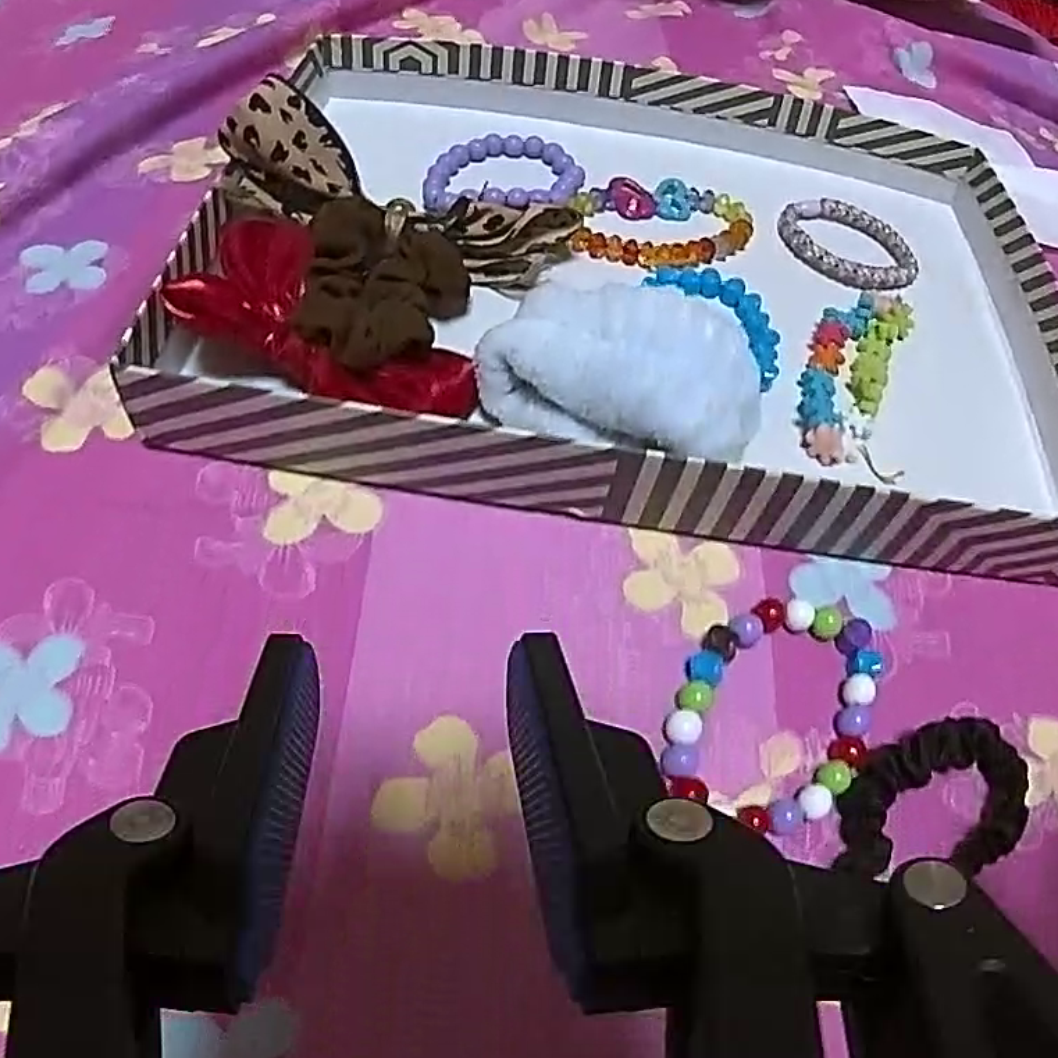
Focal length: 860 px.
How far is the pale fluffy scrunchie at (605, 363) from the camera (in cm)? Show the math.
Physical span ≈ 8.4 cm
Edge pixels: (479, 341), (759, 385)
Span in pixels = sqrt((759 - 479)^2 + (385 - 341)^2) = 283 px
Distance from the camera = focal length * physical span / span in pixels = 860 * 8.4 / 283 = 25.5 cm
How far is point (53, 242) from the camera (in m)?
0.336
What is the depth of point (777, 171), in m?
0.368
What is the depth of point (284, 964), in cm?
17.1
